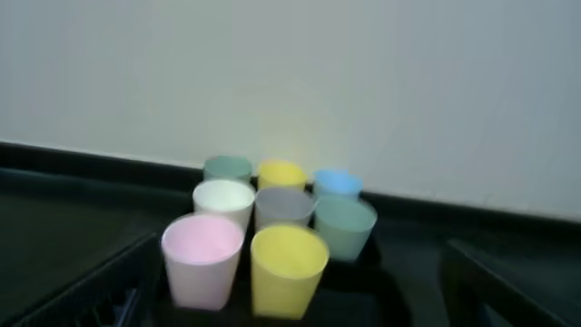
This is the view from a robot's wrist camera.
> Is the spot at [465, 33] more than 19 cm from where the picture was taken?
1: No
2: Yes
2
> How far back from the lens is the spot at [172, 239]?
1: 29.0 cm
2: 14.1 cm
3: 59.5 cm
1
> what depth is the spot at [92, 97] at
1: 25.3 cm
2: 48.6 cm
2
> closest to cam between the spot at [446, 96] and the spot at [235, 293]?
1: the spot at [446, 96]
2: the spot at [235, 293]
2
